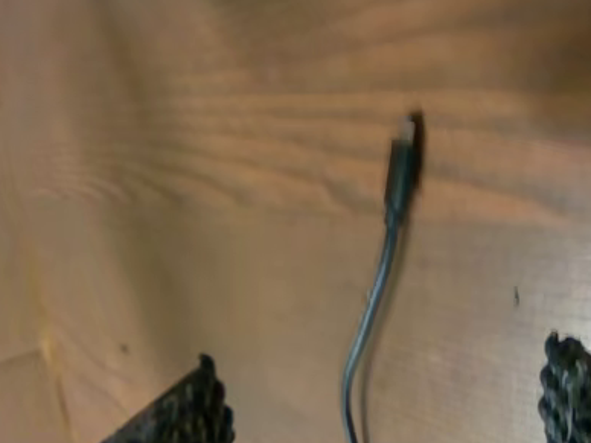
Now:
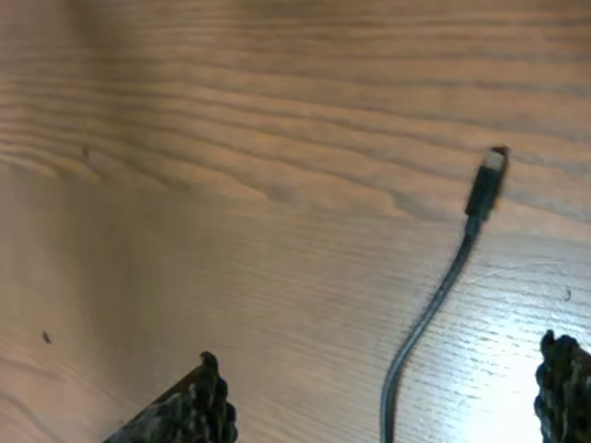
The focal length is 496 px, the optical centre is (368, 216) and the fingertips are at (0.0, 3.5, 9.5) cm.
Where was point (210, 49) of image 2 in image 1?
[192, 55]
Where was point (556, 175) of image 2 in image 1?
[480, 141]
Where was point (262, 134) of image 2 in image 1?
[223, 136]
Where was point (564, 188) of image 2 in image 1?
[490, 156]
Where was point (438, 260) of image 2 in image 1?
[376, 260]
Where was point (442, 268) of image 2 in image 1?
[376, 271]
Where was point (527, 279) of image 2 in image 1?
[469, 278]
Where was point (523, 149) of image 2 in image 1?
[439, 112]
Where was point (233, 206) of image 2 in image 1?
[212, 213]
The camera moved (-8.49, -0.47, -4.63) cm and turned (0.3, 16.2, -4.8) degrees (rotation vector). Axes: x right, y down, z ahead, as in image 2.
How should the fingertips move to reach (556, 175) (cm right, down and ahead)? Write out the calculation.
Same point in image 1: (480, 141)
Lens distortion: small
With the camera's turn undone = (480, 141) rotated by (-0.3, -16.2, 4.8) degrees = (344, 149)
Parallax in x = 344 - 556 = -212 px
Pixels from centre = 344 - 368 = -24 px
Depth = (focal length * move right - pixels from centre * move ahead) / parallax = (496 * (-8.49) - (-24) * (-4.63)) / (-212) = (-4211.04 - 111.12) / (-212) = -4322.16 / (-212) = 20.4 cm
Right of the camera = (x - centre x) * depth / focal length = (556 - 368) * 20.4 / 496 = 7.7 cm
Down from the camera = (y - centre y) * depth / focal length = (175 - 216) * 20.4 / 496 = -1.7 cm
From the fingertips = (right, down, depth) - fingertips = (7.7, -1.7, 20.4) - (0.0, 3.5, 9.5) = (7.7, -5.2, 10.9) cm
Between the fingers? no
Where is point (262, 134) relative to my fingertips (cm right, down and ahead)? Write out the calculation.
Same point in image 1: (223, 136)
Lens distortion: small
With the camera's turn undone = (223, 136) rotated by (-0.3, -16.2, 4.8) degrees = (61, 108)
Parallax in x = 61 - 262 = -201 px
Pixels from centre = 61 - 368 = -307 px
Depth = (focal length * move right - pixels from centre * move ahead) / parallax = (496 * (-8.49) - (-307) * (-4.63)) / (-201) = (-4211.04 - 1421.41) / (-201) = -5632.45 / (-201) = 28.0 cm
Right of the camera = (x - centre x) * depth / focal length = (262 - 368) * 28.0 / 496 = -6.0 cm
Down from the camera = (y - centre y) * depth / focal length = (134 - 216) * 28.0 / 496 = -4.6 cm
From the fingertips = (right, down, depth) - fingertips = (-6.0, -4.6, 28.0) - (0.0, 3.5, 9.5) = (-6.0, -8.1, 18.5) cm
Between the fingers? no
